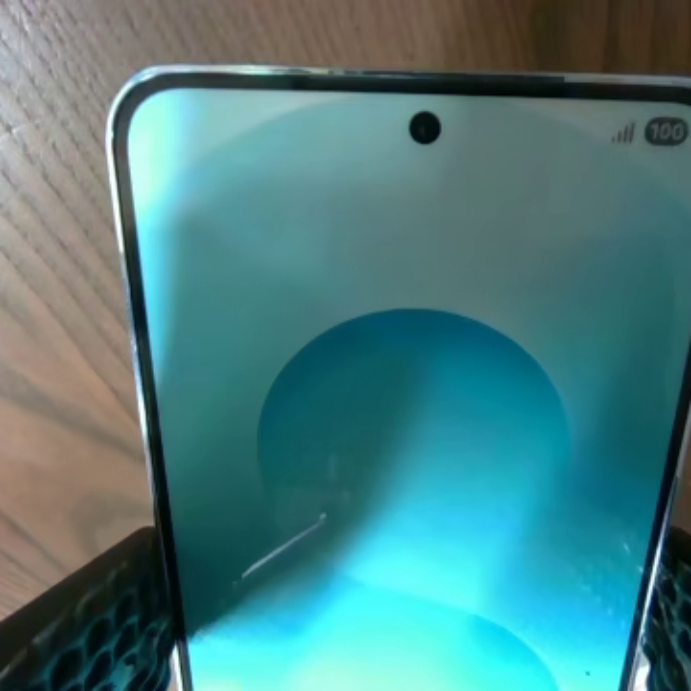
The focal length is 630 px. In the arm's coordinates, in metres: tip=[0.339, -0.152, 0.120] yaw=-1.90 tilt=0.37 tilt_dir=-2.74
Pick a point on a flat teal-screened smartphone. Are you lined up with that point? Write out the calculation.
Flat teal-screened smartphone: at (415, 423)
Where the gripper would land: (394, 567)
Gap right in the picture ≈ 0.004 m
Gap up in the picture ≈ 0.026 m
Picture right, in the arm's axes = (cos(yaw), sin(yaw)) = (cos(-1.90), sin(-1.90)) = (-0.323, -0.946)
Picture up, in the arm's axes = (-sin(yaw), cos(yaw)) = (0.946, -0.323)
Move = gap right · picture right + gap up · picture up = 0.004 · (-0.323, -0.946) + 0.026 · (0.946, -0.323) = (0.023, -0.012) m
Goal = tip + move = (0.339, -0.152) + (0.023, -0.012) = (0.362, -0.164) m
Length of the move = √(0.023² + (-0.012)²) = 0.026 m
Lined up (within 0.02 m)? 0.026 ≥ 0.02, so no
